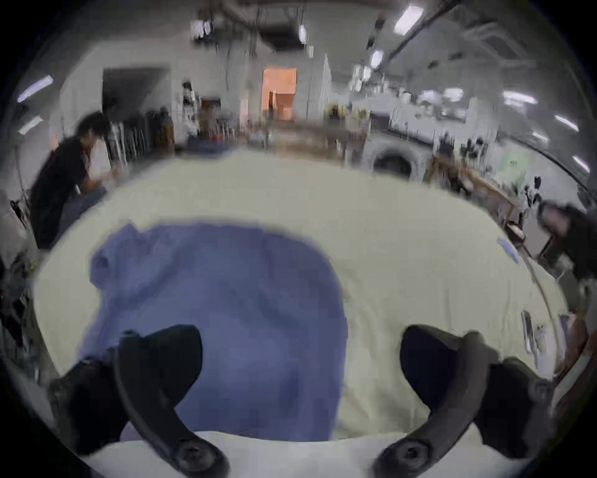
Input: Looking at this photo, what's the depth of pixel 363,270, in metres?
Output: 0.315 metres
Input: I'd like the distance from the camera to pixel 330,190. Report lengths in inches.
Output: 21.9 inches
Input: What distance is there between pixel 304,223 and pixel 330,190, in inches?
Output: 8.6 inches
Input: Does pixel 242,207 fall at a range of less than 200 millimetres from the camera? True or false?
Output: false
